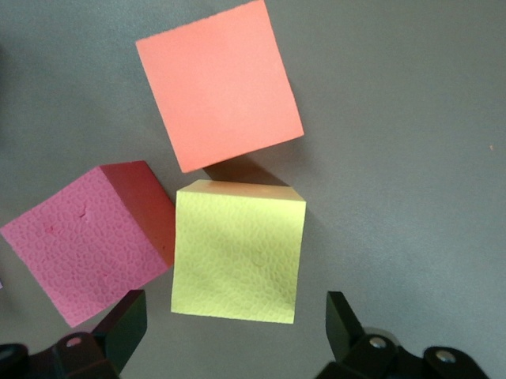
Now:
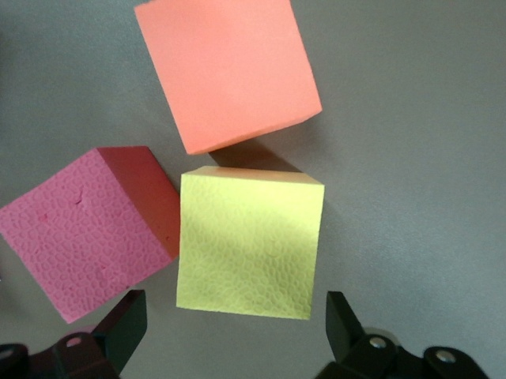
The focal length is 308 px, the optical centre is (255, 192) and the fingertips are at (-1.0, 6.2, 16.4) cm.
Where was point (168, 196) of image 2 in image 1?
[164, 208]
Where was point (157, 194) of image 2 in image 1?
[155, 207]
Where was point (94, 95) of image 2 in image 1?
[95, 113]
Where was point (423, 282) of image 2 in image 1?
[402, 288]
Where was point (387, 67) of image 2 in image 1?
[367, 90]
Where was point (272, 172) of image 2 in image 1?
[261, 186]
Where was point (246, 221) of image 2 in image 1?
[235, 233]
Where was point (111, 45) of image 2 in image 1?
[112, 67]
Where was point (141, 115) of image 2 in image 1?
[139, 132]
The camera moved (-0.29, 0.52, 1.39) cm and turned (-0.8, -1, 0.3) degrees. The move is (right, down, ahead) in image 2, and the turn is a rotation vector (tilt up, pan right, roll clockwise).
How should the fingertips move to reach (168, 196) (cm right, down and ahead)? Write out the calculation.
Same point in image 1: (164, 208)
Lens distortion: small
With the camera's turn undone = (164, 208) rotated by (0.8, 1, -0.3) degrees = (170, 204)
Shift in y = 204 - 196 = 8 px, too small to triangulate
Estimated depth ≈ 17.5 cm
Right of the camera = (x - centre x) * depth / focal length = (168 - 255) * 17.5 / 308 = -4.9 cm
Down from the camera = (y - centre y) * depth / focal length = (196 - 192) * 17.5 / 308 = 0.2 cm
From the fingertips = (right, down, depth) - fingertips = (-4.9, 0.2, 17.5) - (-1.0, 6.2, 16.4) = (-3.9, -6.0, 1.1) cm
Is that point where the fingertips would close? no
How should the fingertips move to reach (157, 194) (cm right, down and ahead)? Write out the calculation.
Same point in image 1: (155, 207)
Lens distortion: small
With the camera's turn undone = (155, 207) rotated by (0.8, 1, -0.3) degrees = (161, 203)
Shift in y = 203 - 194 = 9 px, too small to triangulate
Estimated depth ≈ 16.4 cm
Right of the camera = (x - centre x) * depth / focal length = (157 - 255) * 16.4 / 308 = -5.2 cm
Down from the camera = (y - centre y) * depth / focal length = (194 - 192) * 16.4 / 308 = 0.1 cm
From the fingertips = (right, down, depth) - fingertips = (-5.2, 0.1, 16.4) - (-1.0, 6.2, 16.4) = (-4.2, -6.1, 0.0) cm
Is that point where the fingertips would close? no
